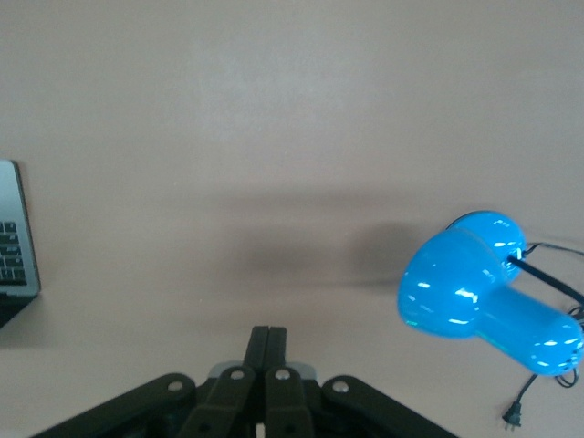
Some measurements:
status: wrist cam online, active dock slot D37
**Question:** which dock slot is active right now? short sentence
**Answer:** The active dock slot is D37.

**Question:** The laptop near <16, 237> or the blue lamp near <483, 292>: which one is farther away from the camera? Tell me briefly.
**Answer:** My answer is the laptop.

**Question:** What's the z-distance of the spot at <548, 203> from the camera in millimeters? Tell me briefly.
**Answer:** That's 536 mm.

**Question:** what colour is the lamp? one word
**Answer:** Blue

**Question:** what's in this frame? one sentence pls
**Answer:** A glossy desk lamp with its cord and plug lies on the right of a plain pale surface, with part of a laptop at the left edge and the black gripper at the bottom.

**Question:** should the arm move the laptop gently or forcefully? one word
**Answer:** Gently

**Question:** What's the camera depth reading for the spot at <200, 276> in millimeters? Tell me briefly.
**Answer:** 554 mm.

